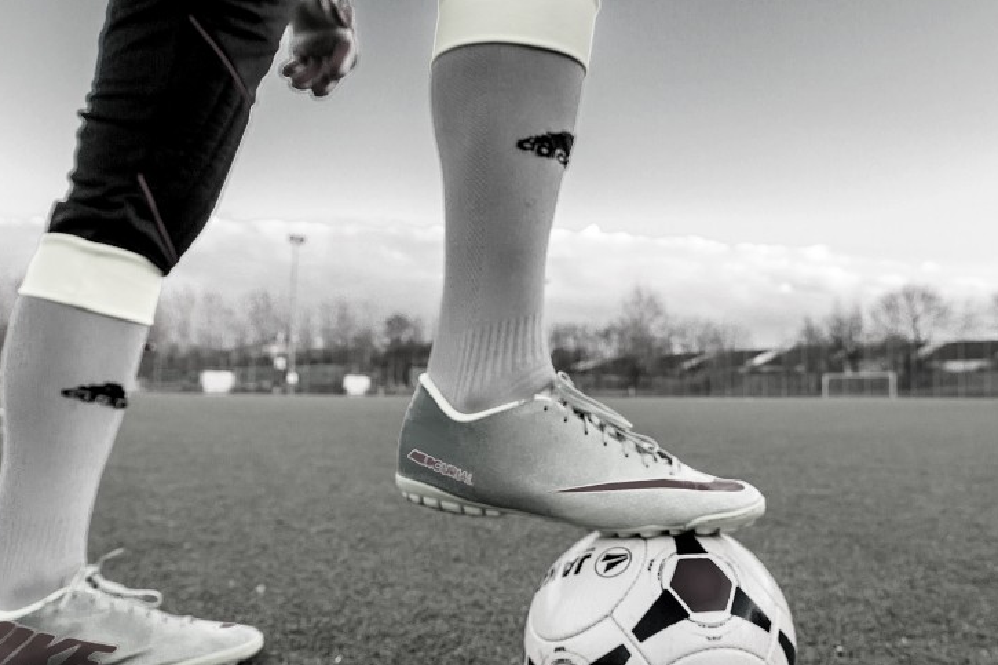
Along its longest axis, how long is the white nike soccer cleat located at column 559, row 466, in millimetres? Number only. 296
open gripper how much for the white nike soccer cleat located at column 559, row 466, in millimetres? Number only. 110
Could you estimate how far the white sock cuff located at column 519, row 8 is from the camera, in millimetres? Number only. 820
